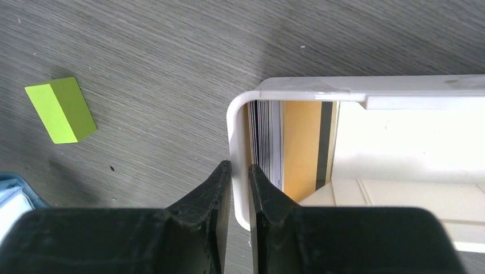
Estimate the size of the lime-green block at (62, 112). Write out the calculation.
True size ≈ 5.1 cm
Edge pixels: (49, 81), (75, 142)
Size in the image = √((75 − 49)² + (142 − 81)²) = 66 px
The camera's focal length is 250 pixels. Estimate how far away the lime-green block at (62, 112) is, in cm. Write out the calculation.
Distance = focal length × true size / size in the image = 250 × 5.1 / 66 = 19.3 cm
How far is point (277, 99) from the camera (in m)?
0.127
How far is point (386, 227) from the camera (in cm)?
3.3
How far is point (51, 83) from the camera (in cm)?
18.6
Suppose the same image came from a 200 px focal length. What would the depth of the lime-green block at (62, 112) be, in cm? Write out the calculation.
Distance = focal length × true size / size in the image = 200 × 5.1 / 66 = 15.5 cm
